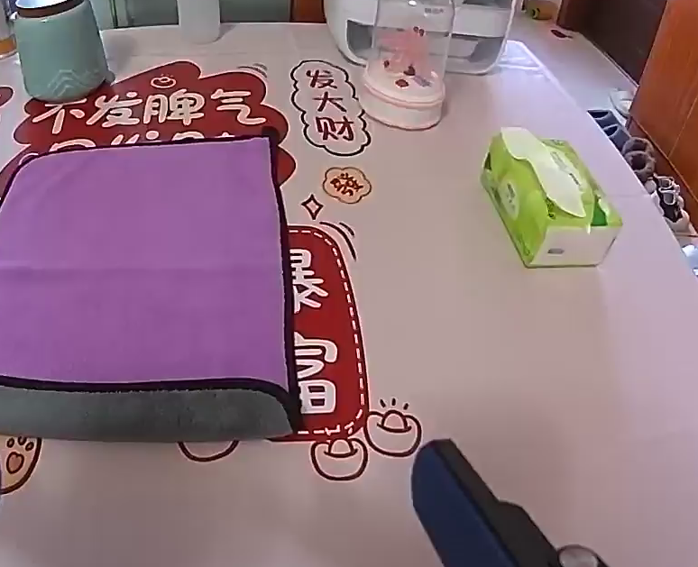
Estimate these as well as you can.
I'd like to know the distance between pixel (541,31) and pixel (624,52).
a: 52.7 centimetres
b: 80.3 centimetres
a

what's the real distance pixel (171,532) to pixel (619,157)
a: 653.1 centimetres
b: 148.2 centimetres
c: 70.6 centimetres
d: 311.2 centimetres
c

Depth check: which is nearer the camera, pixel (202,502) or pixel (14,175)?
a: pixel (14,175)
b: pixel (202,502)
b

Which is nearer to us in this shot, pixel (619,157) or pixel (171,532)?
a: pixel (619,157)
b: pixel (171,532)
b

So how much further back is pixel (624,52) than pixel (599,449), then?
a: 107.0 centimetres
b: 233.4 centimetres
b

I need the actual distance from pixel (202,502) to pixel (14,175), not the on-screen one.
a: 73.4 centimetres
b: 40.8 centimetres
b

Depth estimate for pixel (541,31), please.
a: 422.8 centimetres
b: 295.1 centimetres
b

